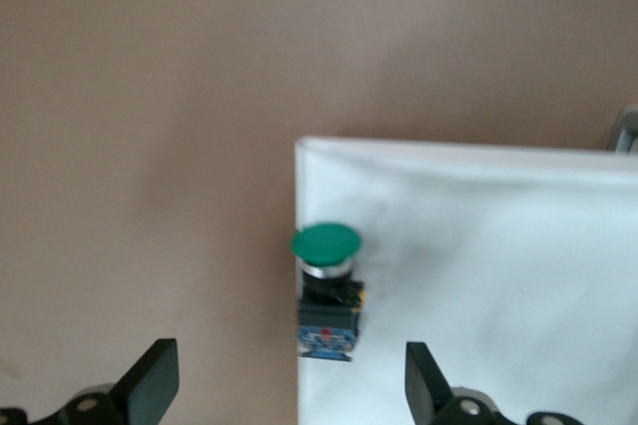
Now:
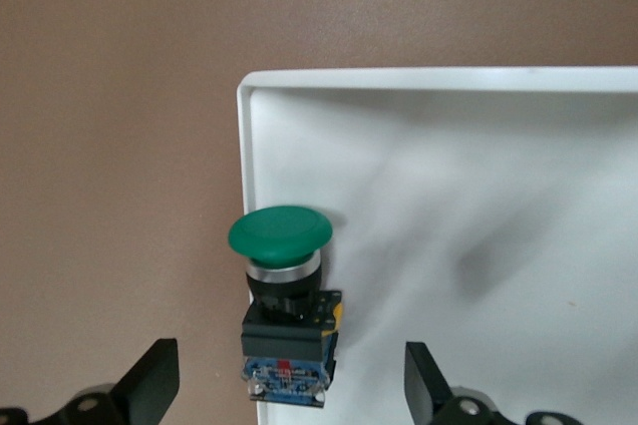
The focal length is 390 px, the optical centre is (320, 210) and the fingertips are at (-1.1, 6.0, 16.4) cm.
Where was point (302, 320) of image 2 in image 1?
[338, 301]
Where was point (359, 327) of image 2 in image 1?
[375, 306]
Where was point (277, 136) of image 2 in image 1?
[323, 177]
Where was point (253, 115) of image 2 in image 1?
[307, 163]
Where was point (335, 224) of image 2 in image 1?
[361, 236]
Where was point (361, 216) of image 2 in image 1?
[376, 229]
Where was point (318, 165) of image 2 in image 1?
[350, 196]
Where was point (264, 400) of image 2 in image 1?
[309, 356]
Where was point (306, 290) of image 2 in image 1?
[342, 281]
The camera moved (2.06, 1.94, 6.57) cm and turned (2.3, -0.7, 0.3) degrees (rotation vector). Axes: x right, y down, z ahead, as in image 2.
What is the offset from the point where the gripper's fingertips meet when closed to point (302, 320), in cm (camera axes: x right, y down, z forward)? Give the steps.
Match in image 1: (338, 301)
Lens distortion: small
With the camera's turn undone = (338, 301) rotated by (-2.3, 0.7, -0.3) degrees = (344, 318)
Disparity in x = 344 - 302 = 42 px
Pixels from centre = 344 - 320 = 24 px
Depth = (focal length * move right - pixels from centre * move ahead) / disparity = (390 * 2.06 - 24 * 6.57) / 42 = (803.4 - 157.68) / 42 = 645.72 / 42 = 15.4 cm
Right of the camera = (x - centre x) * depth / focal length = (302 - 320) * 15.4 / 390 = -0.7 cm
Down from the camera = (y - centre y) * depth / focal length = (320 - 210) * 15.4 / 390 = 4.3 cm
From the fingertips = (right, down, depth) - fingertips = (-0.7, 4.3, 15.4) - (-1.1, 6.0, 16.4) = (0.4, -1.7, -1.0) cm
Is that point where the fingertips would close? maybe
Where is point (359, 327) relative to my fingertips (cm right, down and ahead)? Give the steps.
Match in image 1: (375, 306)
Lens distortion: small
With the camera's turn undone = (375, 306) rotated by (-2.3, 0.7, -0.3) degrees = (381, 323)
Disparity in x = 381 - 359 = 22 px
Pixels from centre = 381 - 320 = 61 px
Depth = (focal length * move right - pixels from centre * move ahead) / disparity = (390 * 2.06 - 61 * 6.57) / 22 = (803.4 - 400.77) / 22 = 402.63 / 22 = 18.3 cm
Right of the camera = (x - centre x) * depth / focal length = (359 - 320) * 18.3 / 390 = 1.8 cm
Down from the camera = (y - centre y) * depth / focal length = (327 - 210) * 18.3 / 390 = 5.5 cm
From the fingertips = (right, down, depth) - fingertips = (1.8, 5.5, 18.3) - (-1.1, 6.0, 16.4) = (2.9, -0.5, 1.9) cm
Is that point where the fingertips would close? no
